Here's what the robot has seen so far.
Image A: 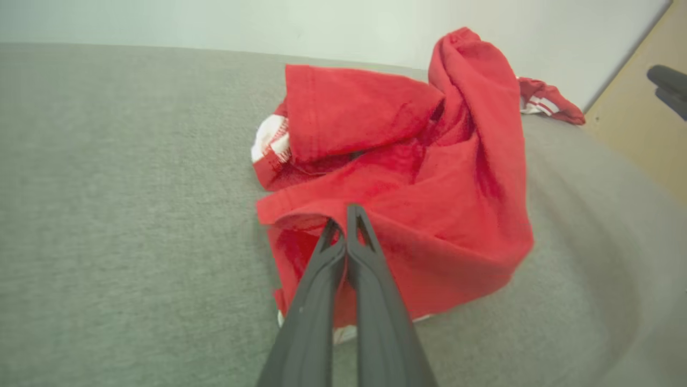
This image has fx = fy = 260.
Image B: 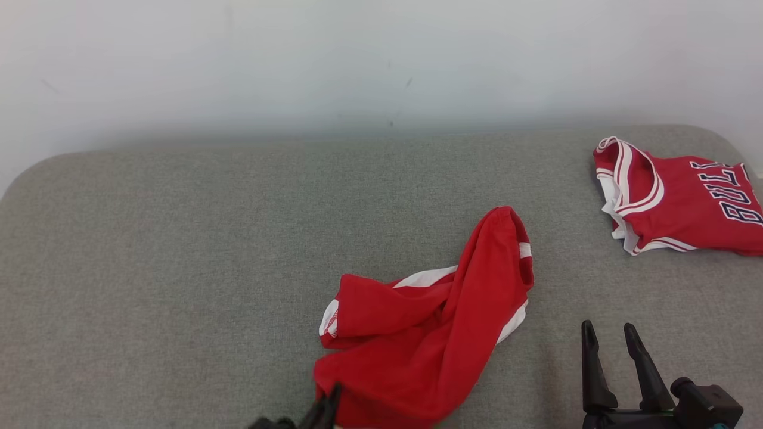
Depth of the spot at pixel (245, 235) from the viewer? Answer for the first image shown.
15.6 centimetres
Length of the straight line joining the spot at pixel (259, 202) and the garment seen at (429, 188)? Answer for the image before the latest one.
10.5 centimetres
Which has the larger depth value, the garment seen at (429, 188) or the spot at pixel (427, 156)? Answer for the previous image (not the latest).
the spot at pixel (427, 156)
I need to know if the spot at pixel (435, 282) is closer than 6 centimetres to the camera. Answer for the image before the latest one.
no
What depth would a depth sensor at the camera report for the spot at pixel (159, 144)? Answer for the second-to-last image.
18.2 centimetres
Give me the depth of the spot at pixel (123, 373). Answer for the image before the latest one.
10.5 centimetres
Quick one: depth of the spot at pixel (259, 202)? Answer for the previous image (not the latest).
16.0 centimetres
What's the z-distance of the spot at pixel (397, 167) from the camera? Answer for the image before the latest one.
20.8 centimetres
